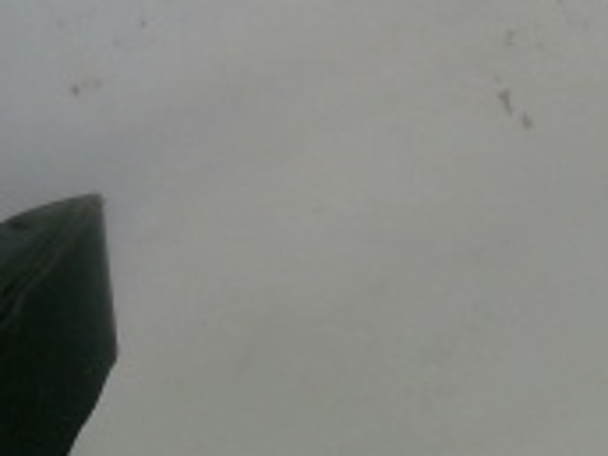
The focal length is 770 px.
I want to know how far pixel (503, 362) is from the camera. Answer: 26.8 centimetres
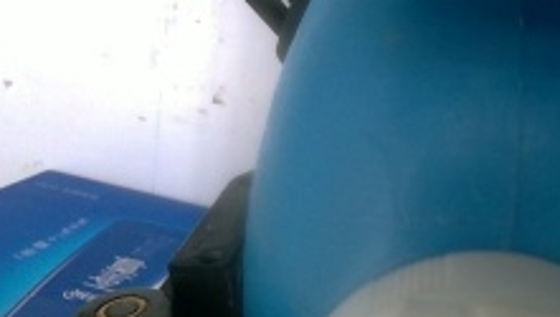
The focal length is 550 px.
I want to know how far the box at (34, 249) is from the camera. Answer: 32.9 centimetres
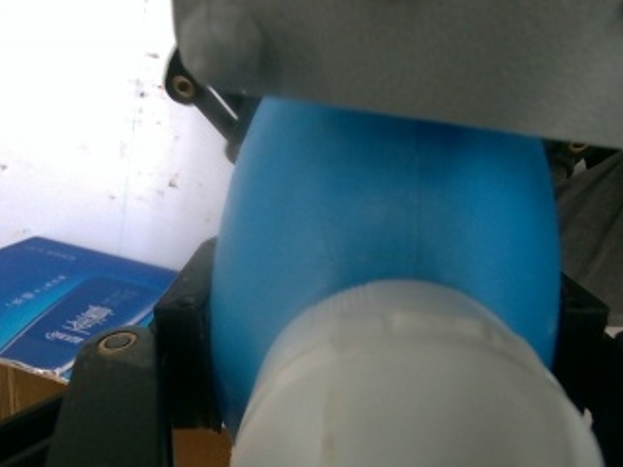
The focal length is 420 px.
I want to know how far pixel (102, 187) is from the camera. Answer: 37.4 centimetres
